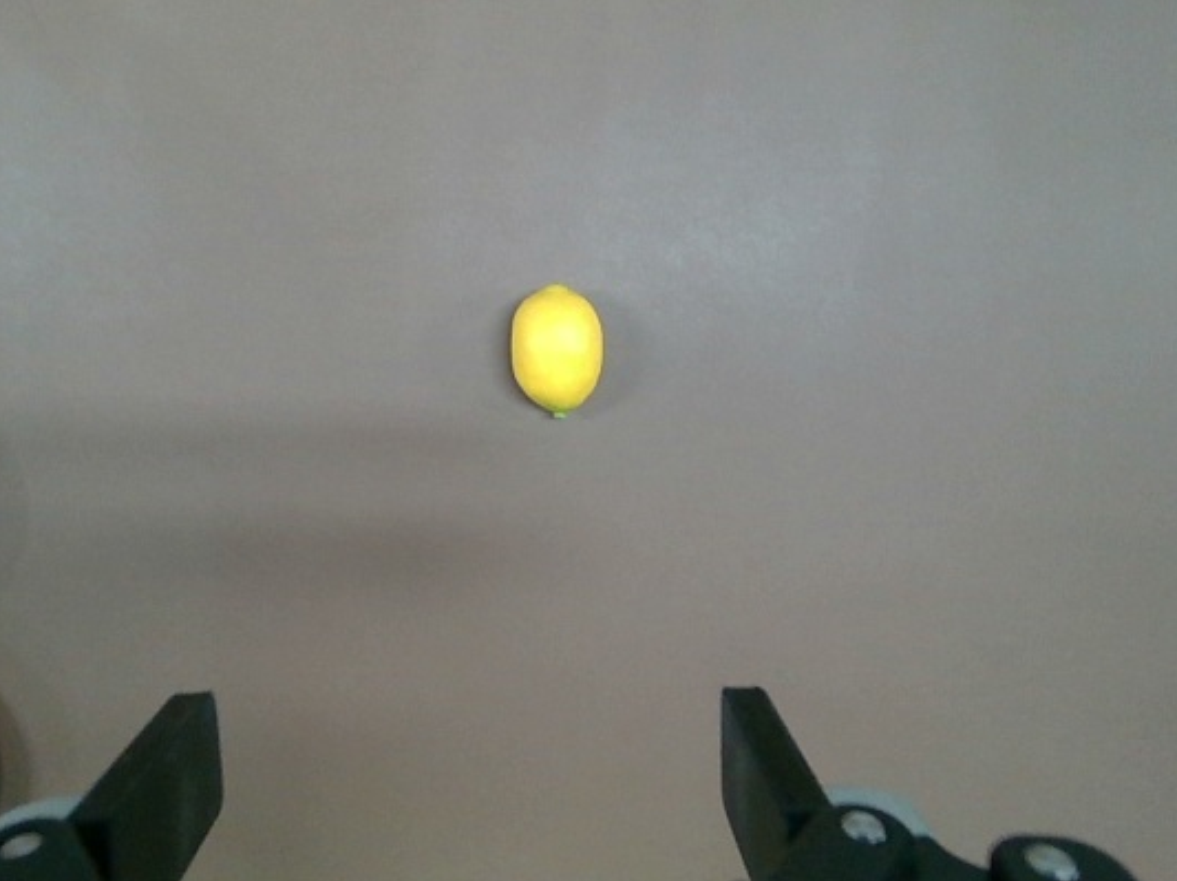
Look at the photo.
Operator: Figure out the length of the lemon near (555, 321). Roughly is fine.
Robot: 9 cm.
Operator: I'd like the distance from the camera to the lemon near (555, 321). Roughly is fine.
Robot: 57 cm.
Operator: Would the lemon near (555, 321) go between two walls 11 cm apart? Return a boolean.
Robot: True
